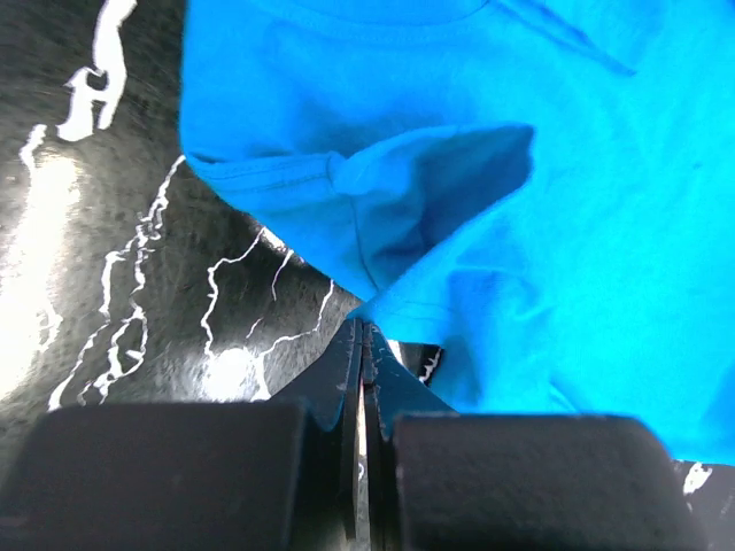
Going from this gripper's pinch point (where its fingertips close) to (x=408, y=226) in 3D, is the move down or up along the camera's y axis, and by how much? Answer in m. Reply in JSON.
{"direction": "up", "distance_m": 0.041}

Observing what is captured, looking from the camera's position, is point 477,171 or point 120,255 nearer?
point 120,255

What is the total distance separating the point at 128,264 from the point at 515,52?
0.172 metres

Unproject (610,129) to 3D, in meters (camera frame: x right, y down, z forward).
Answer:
(0.116, -0.073, 0.214)

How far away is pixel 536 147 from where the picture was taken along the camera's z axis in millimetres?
200

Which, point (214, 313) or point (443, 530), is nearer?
point (443, 530)

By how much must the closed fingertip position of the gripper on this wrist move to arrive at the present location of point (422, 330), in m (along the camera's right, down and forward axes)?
(0.024, 0.002, 0.037)

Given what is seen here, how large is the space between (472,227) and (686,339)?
19.5cm

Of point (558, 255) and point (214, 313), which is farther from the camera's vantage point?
point (558, 255)

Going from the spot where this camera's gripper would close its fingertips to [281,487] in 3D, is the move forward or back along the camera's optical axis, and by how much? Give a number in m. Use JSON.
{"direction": "back", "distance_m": 0.114}

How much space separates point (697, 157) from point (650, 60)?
6.4cm

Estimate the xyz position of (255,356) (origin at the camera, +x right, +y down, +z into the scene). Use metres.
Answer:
(-0.046, 0.031, 0.180)

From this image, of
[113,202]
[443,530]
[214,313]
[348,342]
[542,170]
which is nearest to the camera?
[443,530]

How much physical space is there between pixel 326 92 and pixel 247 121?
0.101 feet

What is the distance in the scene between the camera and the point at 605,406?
26.1 cm

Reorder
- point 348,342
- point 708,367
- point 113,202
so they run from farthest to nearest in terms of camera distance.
point 708,367 > point 113,202 > point 348,342

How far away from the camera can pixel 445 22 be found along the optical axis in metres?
0.167

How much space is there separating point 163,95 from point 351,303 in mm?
103

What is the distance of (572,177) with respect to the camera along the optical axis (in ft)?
0.697

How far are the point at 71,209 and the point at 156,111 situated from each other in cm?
4.3

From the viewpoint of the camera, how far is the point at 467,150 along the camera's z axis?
0.176 meters

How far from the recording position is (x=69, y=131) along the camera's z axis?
141mm

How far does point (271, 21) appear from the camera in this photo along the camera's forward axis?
5.73 inches

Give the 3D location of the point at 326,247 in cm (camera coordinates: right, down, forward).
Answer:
(-1.7, -1.3, 17.6)

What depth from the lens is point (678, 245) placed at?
251 mm

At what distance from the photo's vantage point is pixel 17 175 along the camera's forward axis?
0.138m

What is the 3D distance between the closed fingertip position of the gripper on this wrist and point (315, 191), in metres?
0.054
